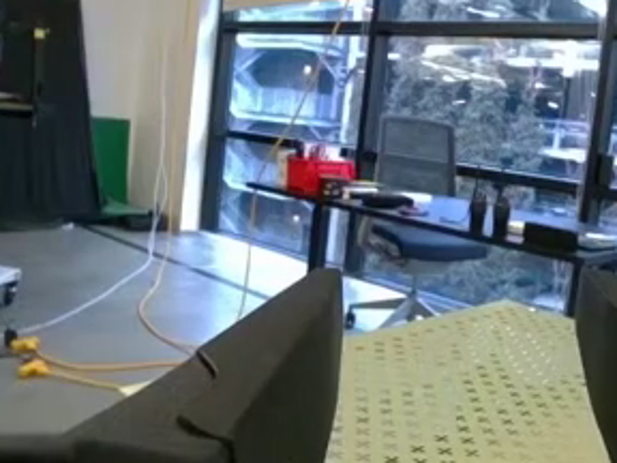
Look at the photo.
please estimate depth for point (371, 112)
Use centimetres.

approximately 434 centimeters

Report the depth value at point (1, 378). Use centimetres.

approximately 271 centimeters

Roughly how far is point (108, 39) from point (41, 305) in the actual scene? Use centimetres.

approximately 222 centimeters

Estimate the distance from the camera to point (41, 305). Use centimetres.

approximately 353 centimeters

How much distance separates the camera from point (108, 39)? Use centimetres.

approximately 495 centimeters

